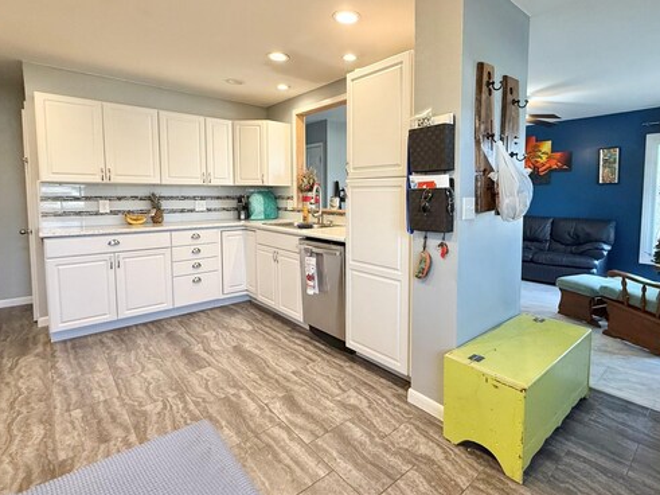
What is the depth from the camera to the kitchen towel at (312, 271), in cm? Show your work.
Edges: (310, 253), (313, 295)
Actual span across the line of sight ≈ 33.7 cm
Span in pixels = √((313 − 310)² + (295 − 253)²) = 42 px
Focal length ≈ 370 px
Distance from the camera = focal length × actual span / span in pixels = 370 × 33.7 / 42 = 296.9 cm
